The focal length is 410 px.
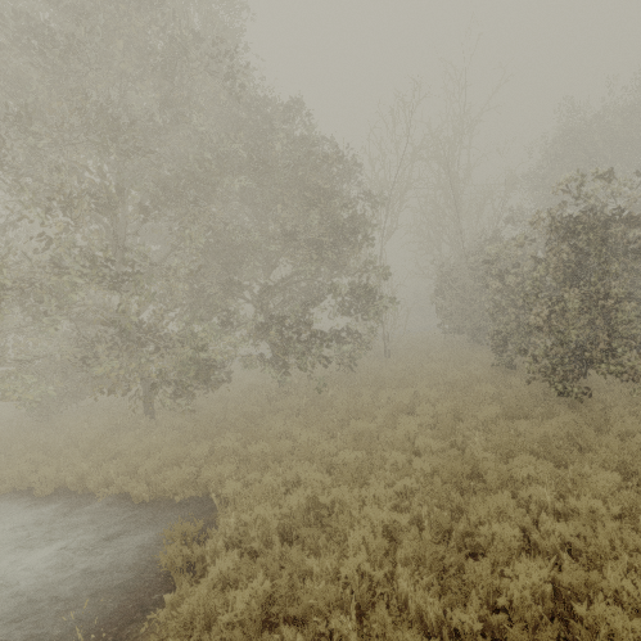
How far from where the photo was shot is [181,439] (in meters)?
12.2

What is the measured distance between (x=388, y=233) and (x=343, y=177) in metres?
4.57

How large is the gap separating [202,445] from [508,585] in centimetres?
877

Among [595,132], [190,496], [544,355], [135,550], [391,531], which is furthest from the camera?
[595,132]

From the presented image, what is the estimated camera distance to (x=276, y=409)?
48.0 feet

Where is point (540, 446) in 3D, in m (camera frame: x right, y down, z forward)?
(4.51, 2.57, 8.28)

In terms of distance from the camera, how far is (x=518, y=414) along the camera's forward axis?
9.83 m

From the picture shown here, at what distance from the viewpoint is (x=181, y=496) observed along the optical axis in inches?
357

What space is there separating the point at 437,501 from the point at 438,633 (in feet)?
8.07

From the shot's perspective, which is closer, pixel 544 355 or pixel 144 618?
pixel 144 618

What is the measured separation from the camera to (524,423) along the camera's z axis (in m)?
9.40

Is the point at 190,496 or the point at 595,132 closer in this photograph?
the point at 190,496

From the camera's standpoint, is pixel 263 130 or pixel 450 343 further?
pixel 450 343

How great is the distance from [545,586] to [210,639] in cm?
374

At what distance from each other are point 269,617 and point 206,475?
3.91m

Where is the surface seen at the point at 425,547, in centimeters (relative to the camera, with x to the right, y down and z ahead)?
(139, 297, 538)

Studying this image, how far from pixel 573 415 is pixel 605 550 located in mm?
5214

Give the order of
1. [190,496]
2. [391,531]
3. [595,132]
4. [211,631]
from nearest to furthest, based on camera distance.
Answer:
[211,631] < [391,531] < [190,496] < [595,132]

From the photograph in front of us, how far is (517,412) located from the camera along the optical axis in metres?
9.87

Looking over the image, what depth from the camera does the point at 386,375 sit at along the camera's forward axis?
710 inches

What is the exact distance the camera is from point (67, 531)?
8474 millimetres

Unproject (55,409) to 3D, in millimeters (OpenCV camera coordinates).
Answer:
(-10985, 3679, 17654)

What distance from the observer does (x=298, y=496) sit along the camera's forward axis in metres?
7.58
